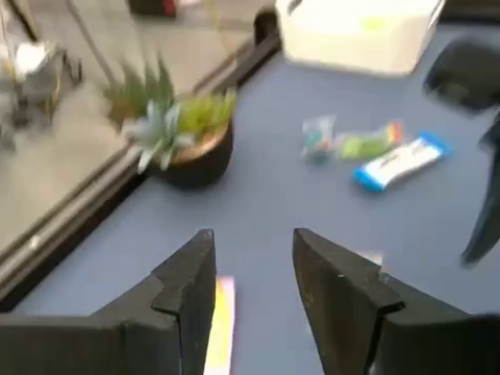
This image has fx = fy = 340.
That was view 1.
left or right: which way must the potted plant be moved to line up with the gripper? Right
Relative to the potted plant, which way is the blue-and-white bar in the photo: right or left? Right
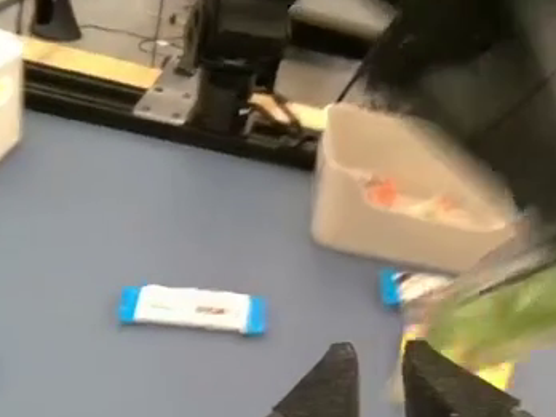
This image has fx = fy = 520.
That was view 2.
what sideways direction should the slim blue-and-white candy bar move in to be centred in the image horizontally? Right
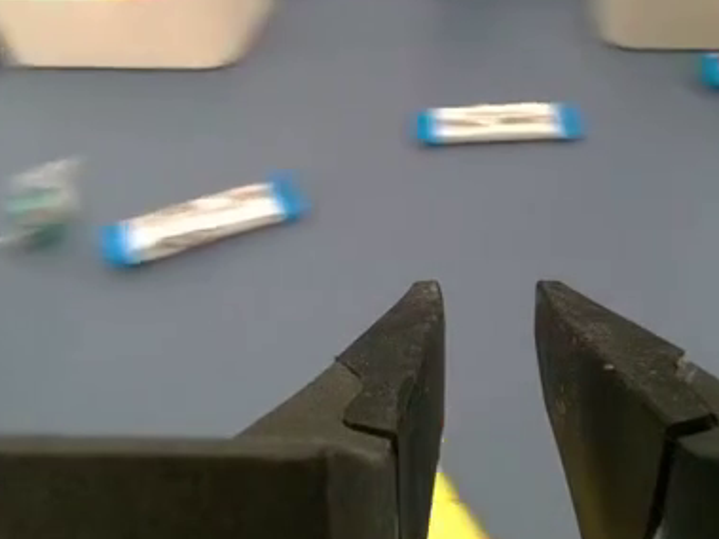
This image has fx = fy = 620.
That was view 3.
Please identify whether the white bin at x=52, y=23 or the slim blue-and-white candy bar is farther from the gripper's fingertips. The white bin
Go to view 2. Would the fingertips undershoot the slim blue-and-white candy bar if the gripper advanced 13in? Nope
